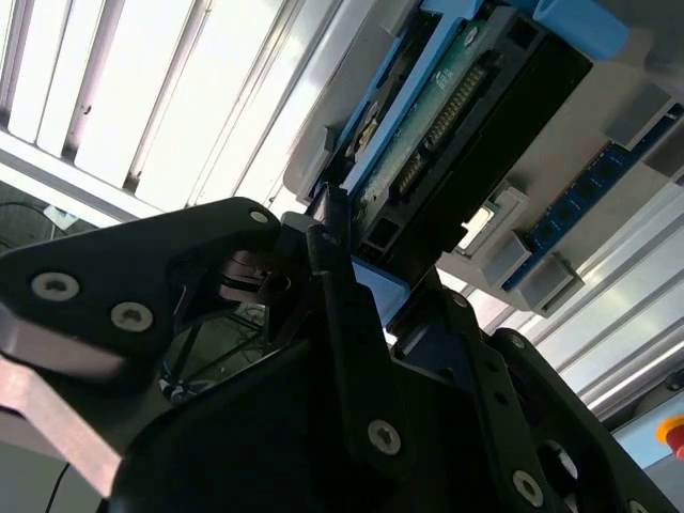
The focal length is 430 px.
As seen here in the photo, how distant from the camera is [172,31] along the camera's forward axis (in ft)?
0.749

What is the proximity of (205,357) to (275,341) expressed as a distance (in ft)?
4.787

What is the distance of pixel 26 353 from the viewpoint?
6.1cm

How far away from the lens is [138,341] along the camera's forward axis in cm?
6.4

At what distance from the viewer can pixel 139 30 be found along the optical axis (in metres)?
0.228

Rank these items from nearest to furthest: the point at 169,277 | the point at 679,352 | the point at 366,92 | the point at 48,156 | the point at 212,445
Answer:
the point at 212,445 → the point at 169,277 → the point at 366,92 → the point at 48,156 → the point at 679,352

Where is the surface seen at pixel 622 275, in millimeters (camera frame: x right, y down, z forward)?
(206, 15, 305)

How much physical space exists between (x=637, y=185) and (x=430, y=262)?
214 millimetres

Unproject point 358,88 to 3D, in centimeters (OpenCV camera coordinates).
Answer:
(1.0, -9.2, 23.4)

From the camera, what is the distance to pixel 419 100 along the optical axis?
131mm

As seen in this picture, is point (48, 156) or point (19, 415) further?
point (48, 156)

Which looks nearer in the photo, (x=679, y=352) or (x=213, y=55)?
(x=213, y=55)

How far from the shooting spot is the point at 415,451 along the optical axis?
65 millimetres

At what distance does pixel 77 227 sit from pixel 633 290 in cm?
134.4

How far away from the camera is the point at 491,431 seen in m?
0.076

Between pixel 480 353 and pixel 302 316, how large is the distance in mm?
42

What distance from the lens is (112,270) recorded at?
0.073 m

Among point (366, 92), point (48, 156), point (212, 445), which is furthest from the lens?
point (48, 156)

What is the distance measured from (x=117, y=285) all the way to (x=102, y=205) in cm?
25.0

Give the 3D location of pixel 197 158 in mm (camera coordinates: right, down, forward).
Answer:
(-90, -60, 267)

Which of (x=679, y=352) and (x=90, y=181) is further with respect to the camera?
(x=679, y=352)

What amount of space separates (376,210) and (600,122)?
0.191 meters

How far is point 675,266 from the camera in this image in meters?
0.300
